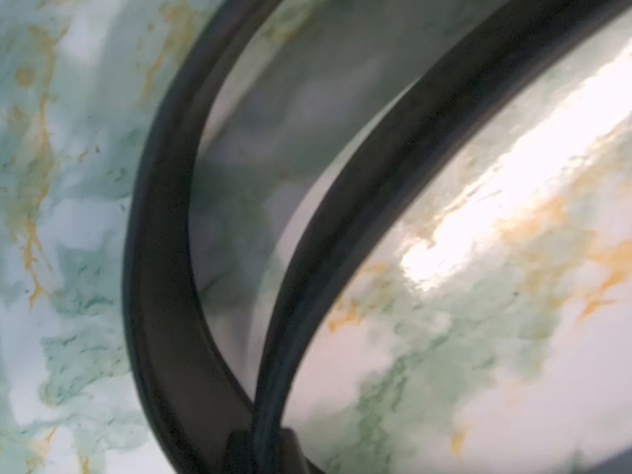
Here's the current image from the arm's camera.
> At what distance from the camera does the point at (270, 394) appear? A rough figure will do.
The point at (270, 394) lies at roughly 0.08 metres from the camera.
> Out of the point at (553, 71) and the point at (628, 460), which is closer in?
Between the point at (553, 71) and the point at (628, 460), the one that comes first in depth is the point at (553, 71).
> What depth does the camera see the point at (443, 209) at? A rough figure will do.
Seen from the camera, the point at (443, 209) lies at a depth of 0.10 metres.
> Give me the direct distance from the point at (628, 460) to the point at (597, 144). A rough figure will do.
The vector from the point at (628, 460) to the point at (597, 144) has a length of 0.08 metres.
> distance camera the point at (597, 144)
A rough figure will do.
From the viewpoint of this photo, the point at (597, 144) is 0.10 metres away.
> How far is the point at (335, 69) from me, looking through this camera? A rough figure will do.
Measured from the camera, the point at (335, 69) is 0.09 metres away.
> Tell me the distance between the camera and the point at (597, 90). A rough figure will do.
The camera depth at the point at (597, 90) is 0.09 metres.
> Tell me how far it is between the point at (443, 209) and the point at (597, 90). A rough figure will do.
Taking depth into account, the point at (443, 209) and the point at (597, 90) are 0.03 metres apart.
